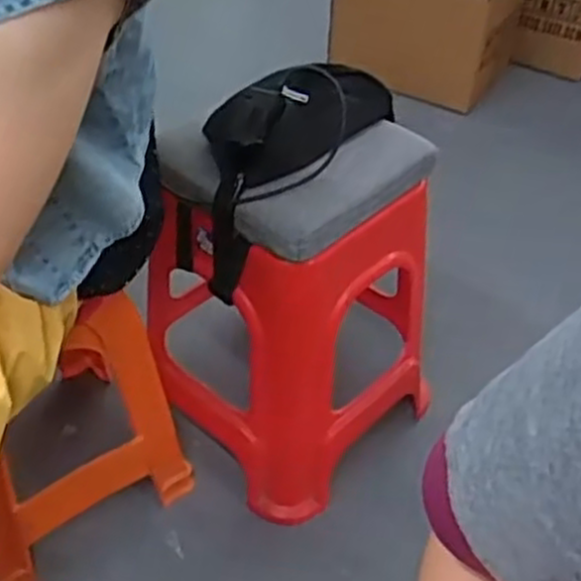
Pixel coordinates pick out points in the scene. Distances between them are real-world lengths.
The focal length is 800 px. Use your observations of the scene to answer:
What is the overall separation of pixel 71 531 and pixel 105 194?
25.43 inches

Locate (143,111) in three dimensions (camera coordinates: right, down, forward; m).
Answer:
(-0.132, -0.160, 0.717)

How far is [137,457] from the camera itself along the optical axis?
1108 mm

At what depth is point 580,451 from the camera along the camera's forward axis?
0.844 ft

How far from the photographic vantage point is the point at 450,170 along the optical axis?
1934 millimetres

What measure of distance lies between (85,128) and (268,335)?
1.528ft

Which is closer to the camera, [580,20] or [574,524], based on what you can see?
[574,524]

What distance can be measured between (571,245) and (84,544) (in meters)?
1.317

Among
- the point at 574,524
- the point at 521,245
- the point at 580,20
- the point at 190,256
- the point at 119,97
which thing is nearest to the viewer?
the point at 574,524

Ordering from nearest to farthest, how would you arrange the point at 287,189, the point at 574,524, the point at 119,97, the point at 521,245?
the point at 574,524
the point at 119,97
the point at 287,189
the point at 521,245

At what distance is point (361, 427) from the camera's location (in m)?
1.203

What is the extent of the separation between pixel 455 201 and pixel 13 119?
144.7 cm

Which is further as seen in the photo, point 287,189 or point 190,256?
point 190,256

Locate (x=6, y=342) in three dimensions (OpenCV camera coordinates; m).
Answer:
(-0.241, 0.044, 0.666)

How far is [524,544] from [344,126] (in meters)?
0.813

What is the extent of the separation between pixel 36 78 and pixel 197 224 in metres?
0.504

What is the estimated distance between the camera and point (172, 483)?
119.9cm

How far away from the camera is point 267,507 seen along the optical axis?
1.199 metres

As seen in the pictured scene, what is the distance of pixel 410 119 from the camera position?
2074mm

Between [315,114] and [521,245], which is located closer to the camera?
[315,114]

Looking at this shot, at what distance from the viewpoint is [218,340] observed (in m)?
1.503

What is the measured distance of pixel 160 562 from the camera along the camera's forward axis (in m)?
1.153

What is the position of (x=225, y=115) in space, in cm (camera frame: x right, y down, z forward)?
(-8.1, -21.5, 99.1)
